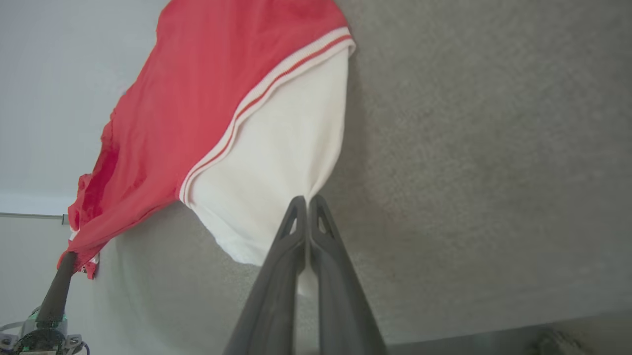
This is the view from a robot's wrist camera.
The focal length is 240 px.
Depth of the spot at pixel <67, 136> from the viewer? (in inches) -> 26.8 in
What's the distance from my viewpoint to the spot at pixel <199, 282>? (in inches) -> 8.7 in
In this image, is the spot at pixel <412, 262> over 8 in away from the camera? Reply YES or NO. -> NO
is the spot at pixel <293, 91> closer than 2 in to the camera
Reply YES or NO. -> NO
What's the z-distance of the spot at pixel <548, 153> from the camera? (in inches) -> 3.6 in
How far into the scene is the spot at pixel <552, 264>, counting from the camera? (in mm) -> 96 mm
